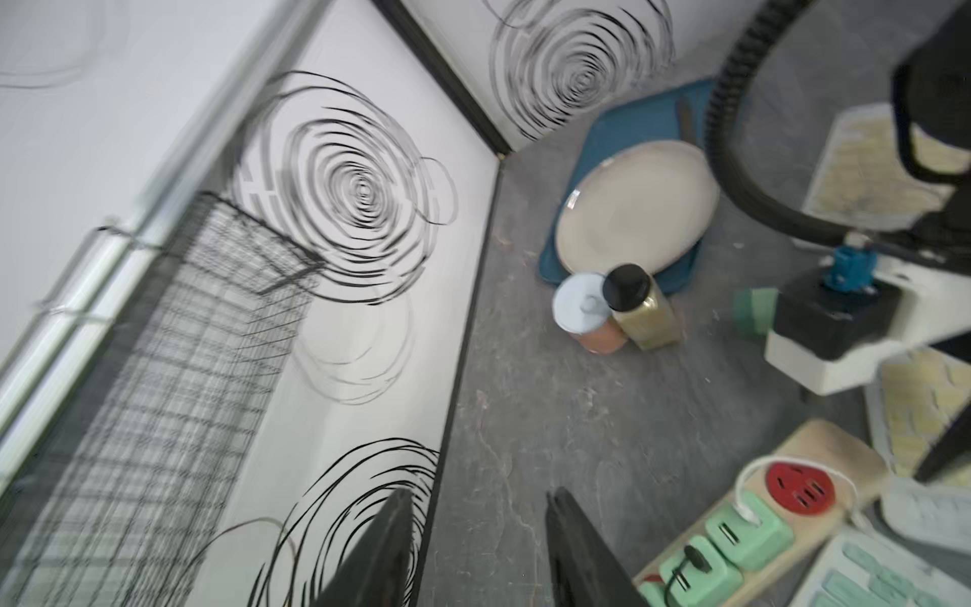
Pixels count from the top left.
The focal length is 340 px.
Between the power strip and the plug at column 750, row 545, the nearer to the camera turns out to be the plug.
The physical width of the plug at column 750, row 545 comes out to 1.6 inches.
